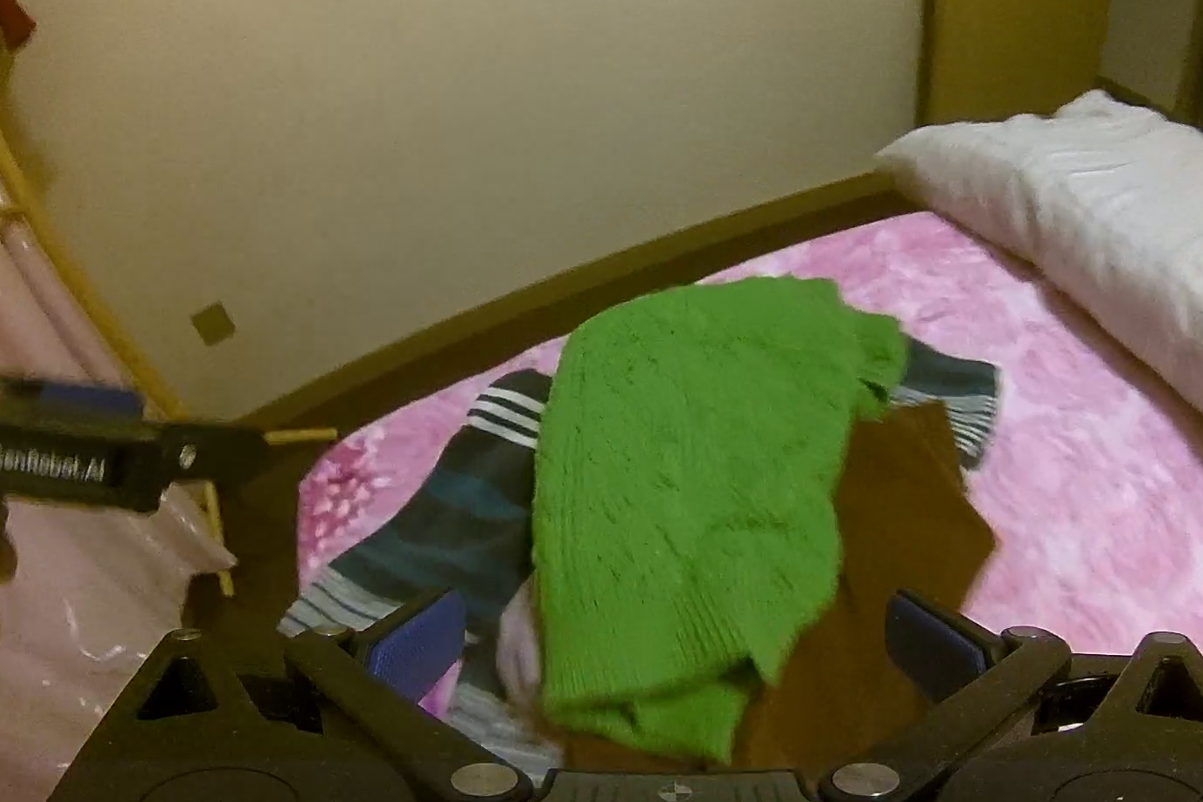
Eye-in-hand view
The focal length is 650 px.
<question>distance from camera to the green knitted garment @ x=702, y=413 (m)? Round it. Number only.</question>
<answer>0.42</answer>
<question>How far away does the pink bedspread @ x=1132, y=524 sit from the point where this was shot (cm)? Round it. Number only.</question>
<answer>50</answer>
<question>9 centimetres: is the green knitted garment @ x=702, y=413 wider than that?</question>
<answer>Yes.</answer>
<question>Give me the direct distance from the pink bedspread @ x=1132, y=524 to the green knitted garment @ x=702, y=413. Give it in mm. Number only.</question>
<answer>428</answer>
